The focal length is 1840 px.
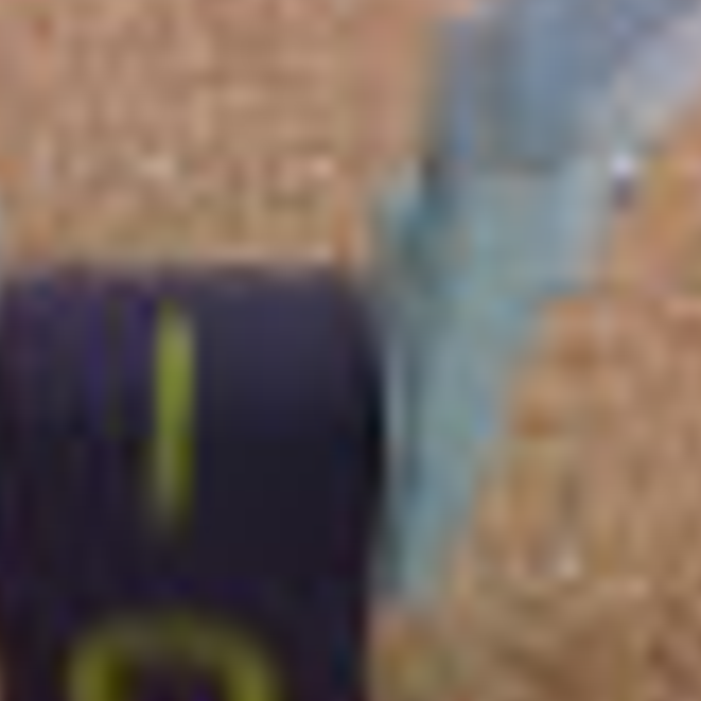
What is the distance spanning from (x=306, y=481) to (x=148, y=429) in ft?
0.06

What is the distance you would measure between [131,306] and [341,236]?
91mm

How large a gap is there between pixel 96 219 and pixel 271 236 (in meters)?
0.03

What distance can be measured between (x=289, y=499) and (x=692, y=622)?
0.07m

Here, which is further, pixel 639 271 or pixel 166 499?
pixel 639 271

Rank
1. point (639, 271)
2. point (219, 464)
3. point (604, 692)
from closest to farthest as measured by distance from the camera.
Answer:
point (219, 464), point (604, 692), point (639, 271)

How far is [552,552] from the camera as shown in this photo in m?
0.24

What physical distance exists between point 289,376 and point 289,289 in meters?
0.01

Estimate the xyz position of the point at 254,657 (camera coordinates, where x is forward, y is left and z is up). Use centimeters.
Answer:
(20.3, 1.1, -3.4)

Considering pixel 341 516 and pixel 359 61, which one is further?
pixel 359 61

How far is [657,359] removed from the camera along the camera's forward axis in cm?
26.4

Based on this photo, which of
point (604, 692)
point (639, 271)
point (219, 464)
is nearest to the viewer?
point (219, 464)

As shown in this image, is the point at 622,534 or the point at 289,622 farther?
the point at 622,534

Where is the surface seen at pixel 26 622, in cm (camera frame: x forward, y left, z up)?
(19.7, 3.5, -2.9)

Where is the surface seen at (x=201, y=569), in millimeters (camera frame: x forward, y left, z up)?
(191, 16, -23)

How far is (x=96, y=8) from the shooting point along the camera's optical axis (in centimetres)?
30.9

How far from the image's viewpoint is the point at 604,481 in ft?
0.81

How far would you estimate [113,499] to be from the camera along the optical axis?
0.606 feet

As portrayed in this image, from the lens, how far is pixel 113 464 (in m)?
0.18

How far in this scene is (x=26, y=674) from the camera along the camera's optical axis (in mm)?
204

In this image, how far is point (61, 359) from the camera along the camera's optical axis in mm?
184

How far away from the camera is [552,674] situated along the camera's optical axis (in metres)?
0.23

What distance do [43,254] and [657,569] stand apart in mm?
99
